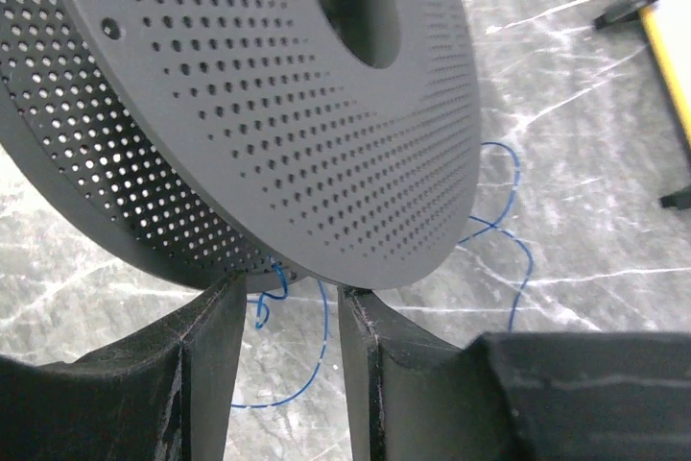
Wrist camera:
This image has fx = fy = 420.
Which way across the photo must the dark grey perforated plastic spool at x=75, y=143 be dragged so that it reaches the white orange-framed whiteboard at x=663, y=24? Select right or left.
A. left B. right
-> B.
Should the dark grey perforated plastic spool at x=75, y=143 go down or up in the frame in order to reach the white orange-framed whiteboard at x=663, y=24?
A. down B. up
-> B.
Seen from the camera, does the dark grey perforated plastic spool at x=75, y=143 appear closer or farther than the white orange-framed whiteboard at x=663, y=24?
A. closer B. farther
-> A.
